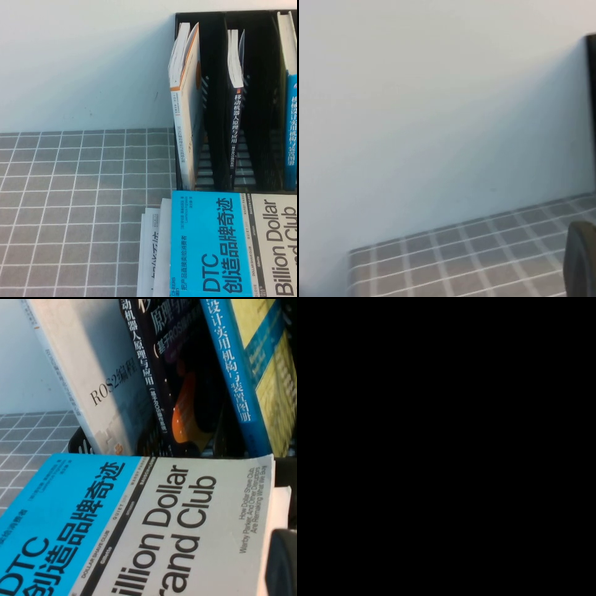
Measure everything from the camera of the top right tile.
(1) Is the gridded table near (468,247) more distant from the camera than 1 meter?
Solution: No
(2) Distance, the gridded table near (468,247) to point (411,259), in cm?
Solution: 9.2 centimeters
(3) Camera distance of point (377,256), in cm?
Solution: 61.5 centimeters
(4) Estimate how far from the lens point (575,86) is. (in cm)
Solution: 63.6 centimeters
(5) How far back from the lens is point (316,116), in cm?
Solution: 56.8 centimeters
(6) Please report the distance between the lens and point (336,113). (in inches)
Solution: 22.5 inches
